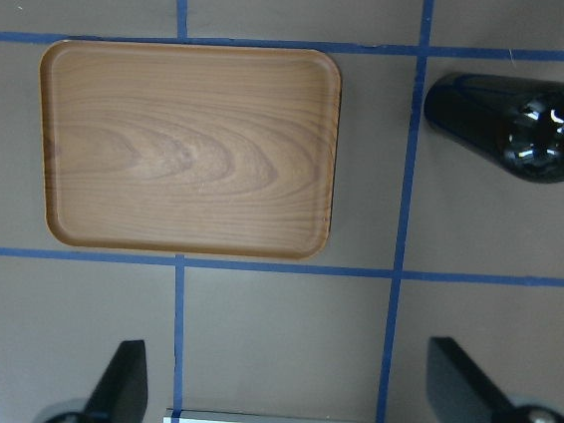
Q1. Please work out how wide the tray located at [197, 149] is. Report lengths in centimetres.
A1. ~22.3 cm

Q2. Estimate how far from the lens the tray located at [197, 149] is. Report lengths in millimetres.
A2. ~491 mm

